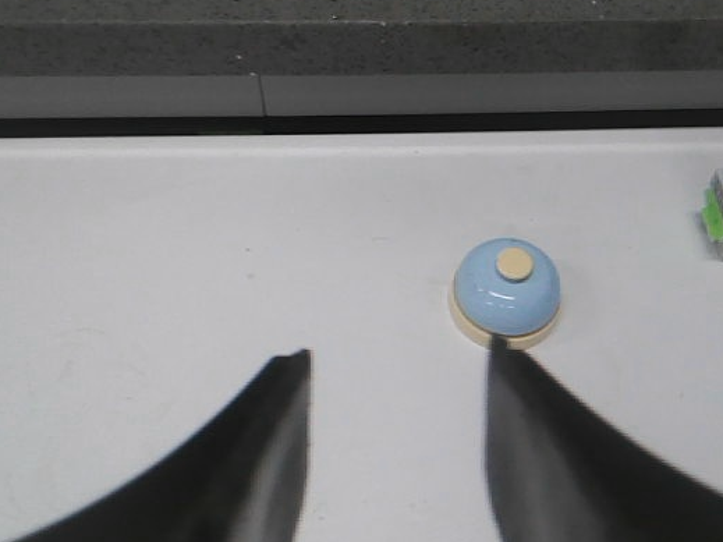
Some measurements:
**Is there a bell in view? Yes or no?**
Yes.

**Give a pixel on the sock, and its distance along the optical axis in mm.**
I'd need a view that shows the sock, and this one doesn't.

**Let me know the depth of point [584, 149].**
464 millimetres.

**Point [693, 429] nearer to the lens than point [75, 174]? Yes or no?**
Yes.

